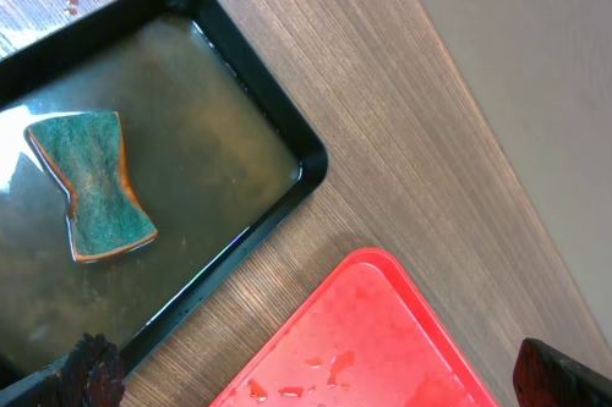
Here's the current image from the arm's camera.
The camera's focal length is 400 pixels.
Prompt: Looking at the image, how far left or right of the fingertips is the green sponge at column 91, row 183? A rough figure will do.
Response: Left 14 centimetres.

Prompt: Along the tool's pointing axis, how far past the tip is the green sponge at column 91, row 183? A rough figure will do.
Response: ~16 centimetres.

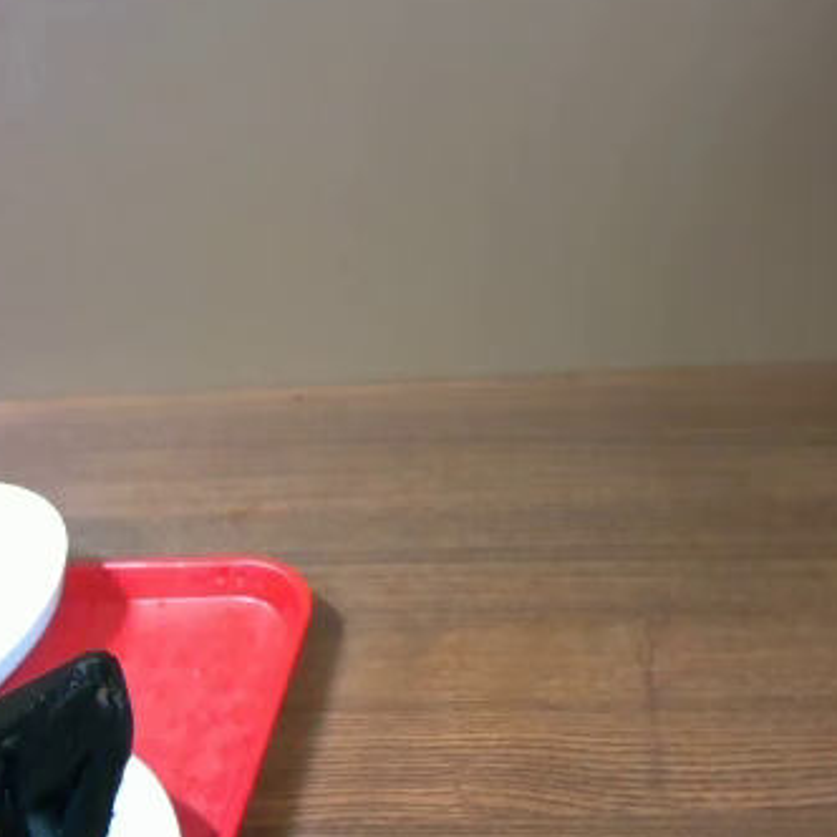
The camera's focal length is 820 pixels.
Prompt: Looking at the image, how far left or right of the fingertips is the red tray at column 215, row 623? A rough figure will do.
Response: Left 15 centimetres.

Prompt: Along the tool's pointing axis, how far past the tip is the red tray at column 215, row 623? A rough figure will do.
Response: ~23 centimetres.

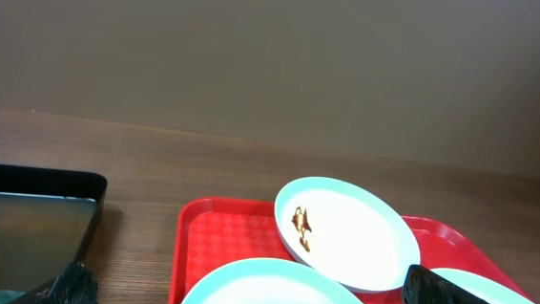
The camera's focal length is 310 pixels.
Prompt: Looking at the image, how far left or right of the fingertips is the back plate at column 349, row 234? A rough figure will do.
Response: Right 13 centimetres.

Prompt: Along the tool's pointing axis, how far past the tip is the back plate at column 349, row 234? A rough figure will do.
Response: ~26 centimetres.

